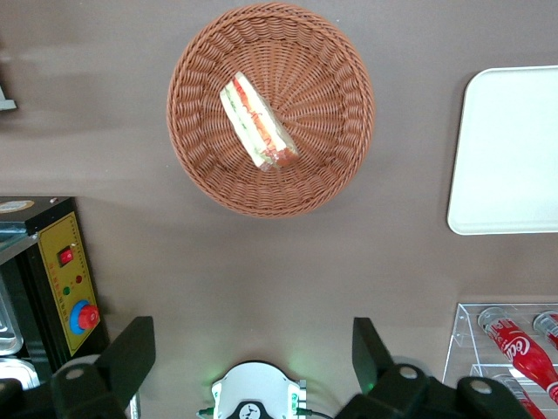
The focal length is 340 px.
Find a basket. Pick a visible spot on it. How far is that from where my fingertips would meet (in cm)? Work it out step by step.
Where the fingertips would meet: at (256, 322), depth ≈ 16.3 cm
Basket: at (295, 57), depth ≈ 48.7 cm
Forward = object depth - fingertip depth = 48.7 - 16.3 = 32.4 cm
Right of the fingertips ≈ 3.2 cm
Down from the fingertips ≈ -27.9 cm
Distance = √(forward² + right² + down²) = √(32.4² + 3.2² + (-27.9)²) = 42.9 cm
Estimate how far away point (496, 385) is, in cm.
9.5
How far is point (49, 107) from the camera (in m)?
0.532
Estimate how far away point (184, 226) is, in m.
0.600
